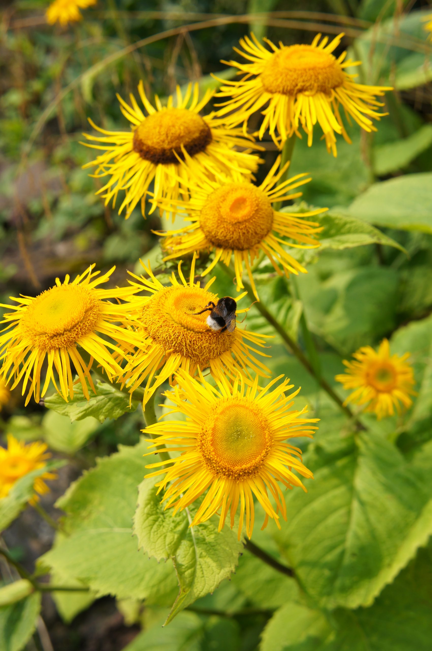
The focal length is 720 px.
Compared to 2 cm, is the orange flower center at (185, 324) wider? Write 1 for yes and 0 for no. 1
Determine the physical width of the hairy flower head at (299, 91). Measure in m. 0.065 m
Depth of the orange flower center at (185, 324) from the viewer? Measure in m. 0.241 m
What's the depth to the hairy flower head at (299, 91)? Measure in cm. 29.5 cm
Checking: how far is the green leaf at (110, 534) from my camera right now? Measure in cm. 32.6 cm
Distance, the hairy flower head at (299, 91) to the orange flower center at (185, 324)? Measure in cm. 11.8 cm
